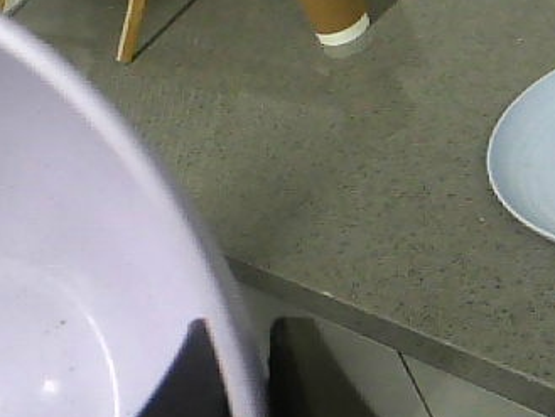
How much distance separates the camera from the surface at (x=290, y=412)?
Approximately 9.1 cm.
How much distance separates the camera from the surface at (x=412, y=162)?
Approximately 71.7 cm.
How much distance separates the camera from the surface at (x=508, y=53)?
Approximately 77.6 cm.
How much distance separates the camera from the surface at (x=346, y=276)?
Approximately 65.1 cm.
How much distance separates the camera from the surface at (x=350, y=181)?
Approximately 73.3 cm.
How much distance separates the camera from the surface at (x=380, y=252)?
Approximately 65.5 cm.
